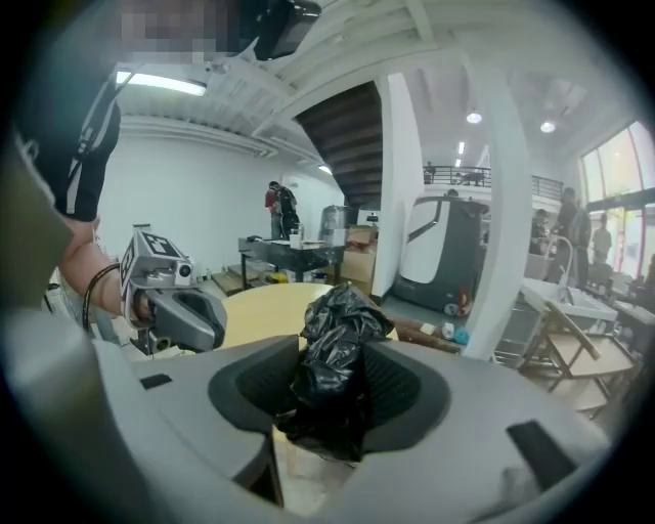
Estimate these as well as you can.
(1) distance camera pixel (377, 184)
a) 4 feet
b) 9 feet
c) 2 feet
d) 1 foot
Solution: b)
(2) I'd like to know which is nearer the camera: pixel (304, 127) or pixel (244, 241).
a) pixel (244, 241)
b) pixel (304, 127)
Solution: a)
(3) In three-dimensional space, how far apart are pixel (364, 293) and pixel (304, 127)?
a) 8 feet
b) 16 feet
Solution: a)
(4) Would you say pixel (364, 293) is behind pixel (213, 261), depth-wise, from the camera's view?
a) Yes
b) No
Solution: b)
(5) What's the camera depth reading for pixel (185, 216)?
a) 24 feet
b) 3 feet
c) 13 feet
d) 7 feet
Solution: d)
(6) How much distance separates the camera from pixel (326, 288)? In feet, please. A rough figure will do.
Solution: 2 feet.
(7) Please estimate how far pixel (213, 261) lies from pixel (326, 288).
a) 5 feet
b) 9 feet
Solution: b)
